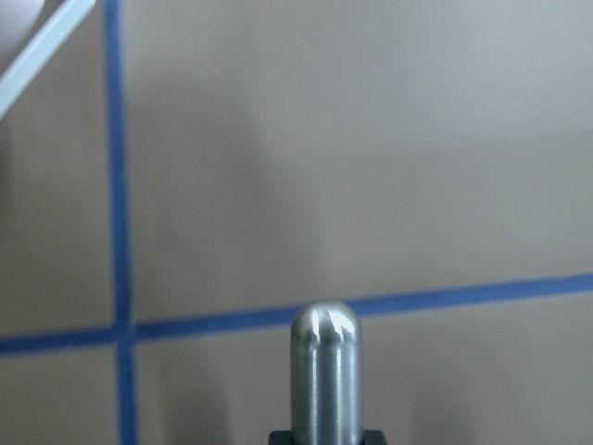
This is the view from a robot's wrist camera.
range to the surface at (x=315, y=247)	21.2 cm.
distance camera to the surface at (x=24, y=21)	21.5 cm.
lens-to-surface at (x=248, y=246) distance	21.2 cm.
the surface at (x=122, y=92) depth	21.6 cm.
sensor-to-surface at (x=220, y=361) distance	20.6 cm.
